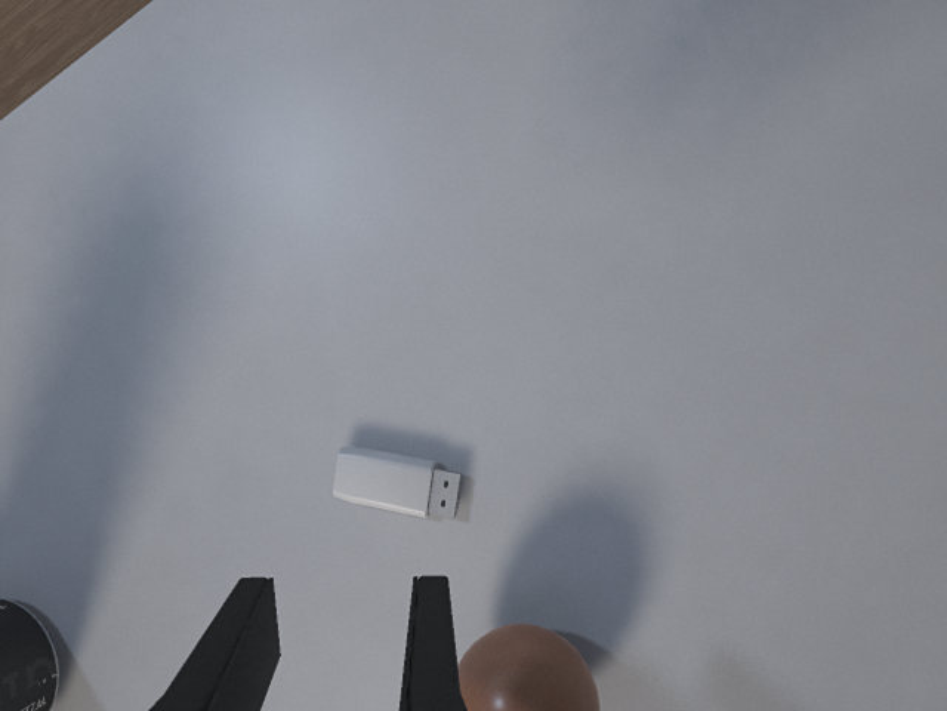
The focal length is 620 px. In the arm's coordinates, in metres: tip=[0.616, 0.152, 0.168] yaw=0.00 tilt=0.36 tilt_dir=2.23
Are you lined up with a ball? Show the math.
Ball: pixel (526, 673)
Spot straight below the gripper: (462, 497)
Offset right in the picture ≈ 0.025 m
Offset up in the picture ≈ -0.037 m
Picture right, in the arm's axes = (cos(yaw), sin(yaw)) = (cos(0.00), sin(0.00)) = (1.000, 0.000)
Picture up, in the arm's axes = (-sin(yaw), cos(yaw)) = (0.000, 1.000)
Move = offset right × picture right + offset up × picture up = 0.025 × (1.000, 0.000) + (-0.037) × (0.000, 1.000) = (0.025, -0.037) m
Goal = tip + move = (0.616, 0.152) + (0.025, -0.037) = (0.641, 0.115) m
Length of the move = √(0.025² + (-0.037)²) = 0.045 m
Lined up (within 0.02 m)? 0.045 ≥ 0.02, so no
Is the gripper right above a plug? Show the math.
Plug: pixel (397, 483)
Spot straight below the gripper: (462, 497)
Offset right in the picture ≈ -0.020 m
Offset up in the picture ≈ 0.005 m
Picture right, in the arm's axes = (cos(yaw), sin(yaw)) = (cos(0.00), sin(0.00)) = (1.000, 0.000)
Picture up, in the arm's axes = (-sin(yaw), cos(yaw)) = (0.000, 1.000)
Move = offset right × picture right + offset up × picture up = -0.020 × (1.000, 0.000) + 0.005 × (0.000, 1.000) = (-0.020, 0.005) m
Goal = tip + move = (0.616, 0.152) + (-0.020, 0.005) = (0.596, 0.157) m
Length of the move = √((-0.020)² + 0.005²) = 0.021 m
Lined up (within 0.02 m)? 0.021 ≥ 0.02, so no
